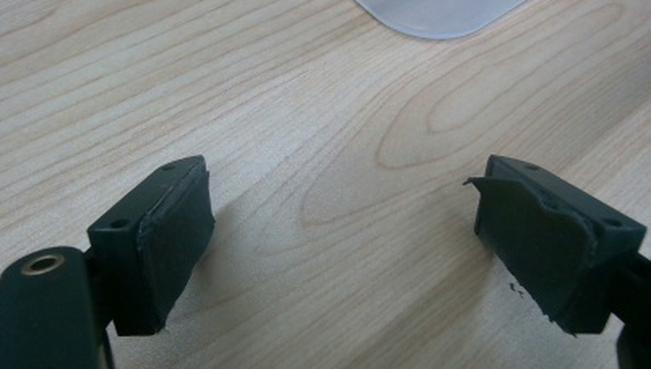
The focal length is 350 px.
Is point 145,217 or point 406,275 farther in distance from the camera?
point 406,275

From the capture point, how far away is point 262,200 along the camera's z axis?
106 millimetres

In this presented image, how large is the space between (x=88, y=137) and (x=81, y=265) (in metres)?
0.072

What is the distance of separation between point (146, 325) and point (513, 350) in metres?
0.087

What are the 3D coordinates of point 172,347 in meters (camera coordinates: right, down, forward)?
(-0.039, 0.041, 0.088)

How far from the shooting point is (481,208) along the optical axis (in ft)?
0.317

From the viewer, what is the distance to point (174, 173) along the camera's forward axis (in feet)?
0.271

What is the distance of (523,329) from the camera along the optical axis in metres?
0.092

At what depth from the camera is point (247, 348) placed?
0.089 metres

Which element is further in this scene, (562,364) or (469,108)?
(469,108)

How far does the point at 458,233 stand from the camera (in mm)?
102

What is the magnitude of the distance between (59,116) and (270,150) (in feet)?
0.242

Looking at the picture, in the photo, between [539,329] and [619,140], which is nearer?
[539,329]

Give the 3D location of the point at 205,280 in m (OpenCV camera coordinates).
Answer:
(-0.033, 0.026, 0.095)

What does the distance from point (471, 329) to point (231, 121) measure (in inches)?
3.73

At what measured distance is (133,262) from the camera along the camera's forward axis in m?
0.062

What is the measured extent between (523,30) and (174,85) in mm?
133

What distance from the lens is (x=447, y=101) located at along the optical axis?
0.400ft

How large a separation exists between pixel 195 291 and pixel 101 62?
93 millimetres

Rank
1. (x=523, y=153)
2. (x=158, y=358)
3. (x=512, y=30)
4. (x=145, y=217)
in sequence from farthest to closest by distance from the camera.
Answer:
(x=512, y=30) > (x=523, y=153) > (x=158, y=358) > (x=145, y=217)

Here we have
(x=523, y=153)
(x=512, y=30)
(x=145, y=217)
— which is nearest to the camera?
(x=145, y=217)

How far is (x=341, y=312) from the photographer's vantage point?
0.093 meters

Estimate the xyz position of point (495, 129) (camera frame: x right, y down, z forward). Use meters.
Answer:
(0.057, -0.018, 0.118)
